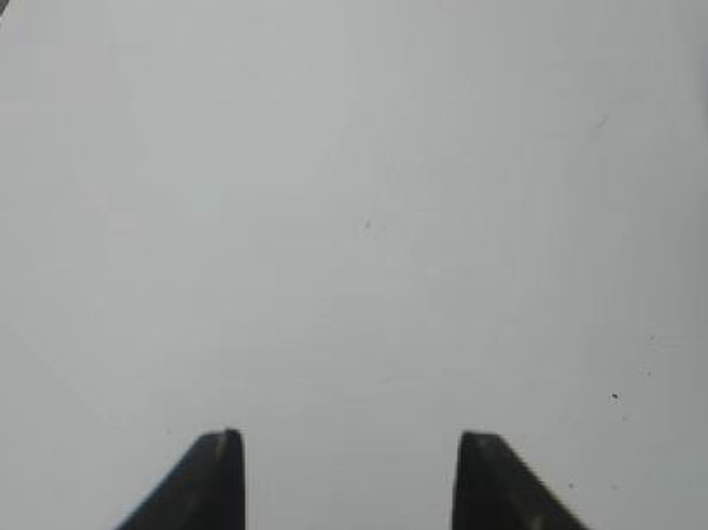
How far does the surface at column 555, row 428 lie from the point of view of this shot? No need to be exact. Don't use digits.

three hundred eighty millimetres

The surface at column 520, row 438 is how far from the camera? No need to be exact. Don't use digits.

three hundred seventy-six millimetres

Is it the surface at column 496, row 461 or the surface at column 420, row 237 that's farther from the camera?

the surface at column 420, row 237

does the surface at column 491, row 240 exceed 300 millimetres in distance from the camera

yes

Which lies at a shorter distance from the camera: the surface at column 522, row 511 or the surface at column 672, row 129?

the surface at column 522, row 511

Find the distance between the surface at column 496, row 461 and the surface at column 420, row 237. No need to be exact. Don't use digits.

three hundred fifty millimetres

